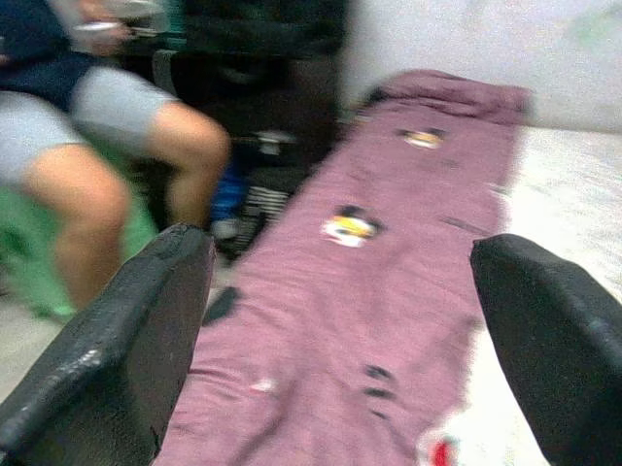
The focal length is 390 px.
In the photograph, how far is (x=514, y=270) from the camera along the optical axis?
0.082m

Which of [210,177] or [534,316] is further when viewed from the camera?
[210,177]

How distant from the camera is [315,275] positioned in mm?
650

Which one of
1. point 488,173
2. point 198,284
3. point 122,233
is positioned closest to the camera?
point 198,284

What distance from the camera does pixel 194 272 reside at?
86mm

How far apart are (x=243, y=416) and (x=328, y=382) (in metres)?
0.111

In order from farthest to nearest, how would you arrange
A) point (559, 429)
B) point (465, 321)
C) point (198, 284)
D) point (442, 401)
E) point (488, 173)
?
point (488, 173)
point (465, 321)
point (442, 401)
point (198, 284)
point (559, 429)

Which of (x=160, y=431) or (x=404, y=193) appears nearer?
(x=160, y=431)

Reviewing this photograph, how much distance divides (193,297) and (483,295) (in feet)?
0.228

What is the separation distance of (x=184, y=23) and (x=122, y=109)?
0.335 m

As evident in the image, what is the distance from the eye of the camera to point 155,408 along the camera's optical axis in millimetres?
69

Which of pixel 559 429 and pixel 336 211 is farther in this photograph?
pixel 336 211

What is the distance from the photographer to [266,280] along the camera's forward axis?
0.647m

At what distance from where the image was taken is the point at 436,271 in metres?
0.635

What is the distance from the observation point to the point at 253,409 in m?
0.395

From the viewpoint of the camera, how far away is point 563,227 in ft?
2.463

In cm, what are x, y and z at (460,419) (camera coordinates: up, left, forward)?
(-21.3, -16.6, 43.8)

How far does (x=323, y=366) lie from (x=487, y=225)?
1.412ft

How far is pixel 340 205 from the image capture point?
0.835 m

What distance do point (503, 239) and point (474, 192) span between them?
2.576 feet

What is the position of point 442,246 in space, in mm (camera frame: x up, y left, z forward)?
(-30, -229, 688)

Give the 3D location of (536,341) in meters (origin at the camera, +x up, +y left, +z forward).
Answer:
(-0.021, -0.043, 0.075)

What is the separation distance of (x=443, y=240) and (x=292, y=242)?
274 mm
